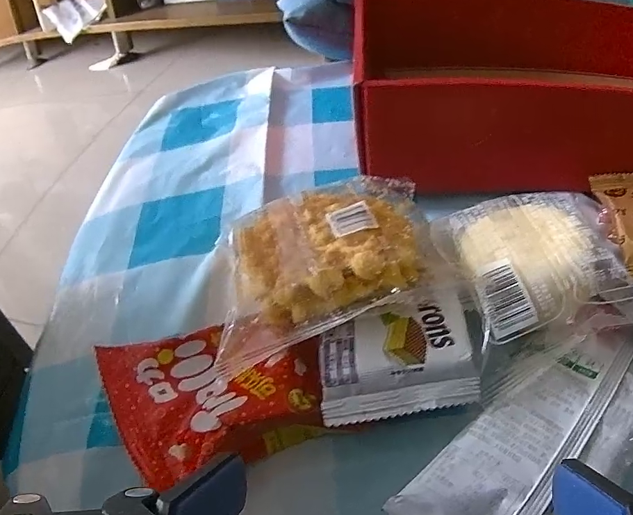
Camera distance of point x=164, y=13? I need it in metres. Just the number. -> 1.05
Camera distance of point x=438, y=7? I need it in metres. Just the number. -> 0.36
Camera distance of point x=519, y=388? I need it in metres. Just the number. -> 0.18
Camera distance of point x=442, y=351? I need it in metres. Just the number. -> 0.18
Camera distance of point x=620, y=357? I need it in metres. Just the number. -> 0.19
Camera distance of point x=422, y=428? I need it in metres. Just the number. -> 0.19
